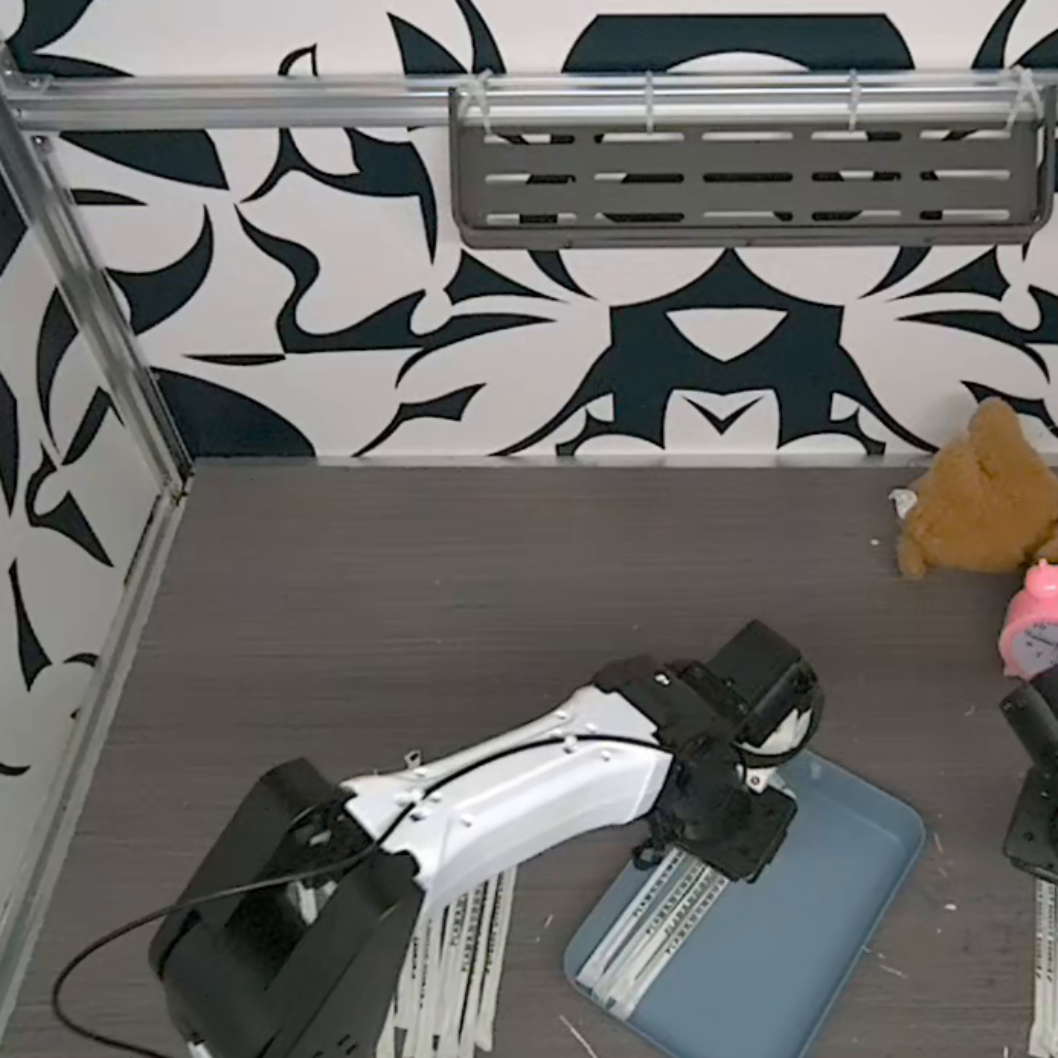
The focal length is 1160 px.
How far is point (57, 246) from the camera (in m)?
1.022
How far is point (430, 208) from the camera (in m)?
1.042
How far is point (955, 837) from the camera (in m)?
0.965
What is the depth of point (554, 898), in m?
0.914
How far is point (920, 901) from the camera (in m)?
0.933
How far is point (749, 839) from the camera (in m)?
0.788
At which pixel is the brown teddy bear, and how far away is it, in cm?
(991, 500), 107.6 cm
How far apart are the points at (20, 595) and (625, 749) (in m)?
0.681
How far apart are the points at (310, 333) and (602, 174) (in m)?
0.341
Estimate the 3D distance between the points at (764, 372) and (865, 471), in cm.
17.1
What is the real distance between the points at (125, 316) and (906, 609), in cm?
80.7
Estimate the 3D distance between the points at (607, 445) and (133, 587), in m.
0.514
